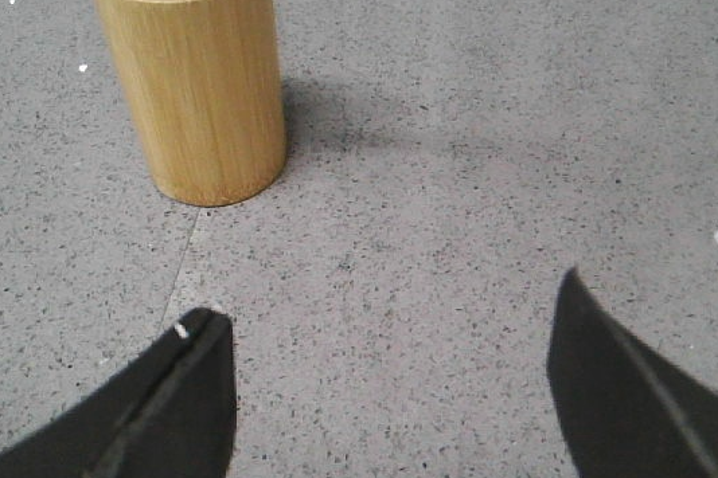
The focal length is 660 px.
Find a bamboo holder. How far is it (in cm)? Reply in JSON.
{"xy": [192, 44], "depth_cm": 29.3}
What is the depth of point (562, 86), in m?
0.451
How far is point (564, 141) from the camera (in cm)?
41.3
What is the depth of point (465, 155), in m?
0.404
